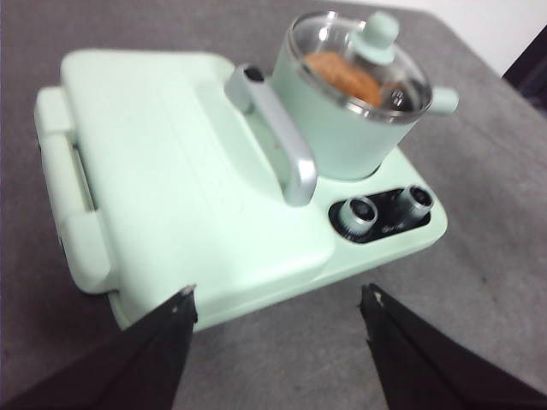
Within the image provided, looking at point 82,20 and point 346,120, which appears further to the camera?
point 82,20

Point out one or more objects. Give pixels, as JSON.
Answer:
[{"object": "lid", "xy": [359, 63]}]

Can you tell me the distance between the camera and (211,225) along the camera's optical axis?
0.930ft

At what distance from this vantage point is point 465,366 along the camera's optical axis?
0.245 ft

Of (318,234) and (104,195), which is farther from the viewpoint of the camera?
(318,234)

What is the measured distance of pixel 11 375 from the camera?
26.4 centimetres

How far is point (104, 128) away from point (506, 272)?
0.490 m

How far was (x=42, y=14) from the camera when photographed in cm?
50.1

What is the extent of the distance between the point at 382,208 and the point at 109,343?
0.344 metres

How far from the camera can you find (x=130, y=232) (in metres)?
0.260

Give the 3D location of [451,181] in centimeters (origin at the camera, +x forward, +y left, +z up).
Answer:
(57.6, -26.5, 3.4)

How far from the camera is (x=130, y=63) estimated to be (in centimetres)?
36.4

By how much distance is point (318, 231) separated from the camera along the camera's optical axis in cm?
31.3

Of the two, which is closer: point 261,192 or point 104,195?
point 104,195

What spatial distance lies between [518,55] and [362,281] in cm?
137.9

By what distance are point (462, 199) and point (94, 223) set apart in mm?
491

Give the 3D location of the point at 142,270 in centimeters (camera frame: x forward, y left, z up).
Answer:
(24.8, 8.3, -4.2)

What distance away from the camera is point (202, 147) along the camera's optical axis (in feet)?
1.077
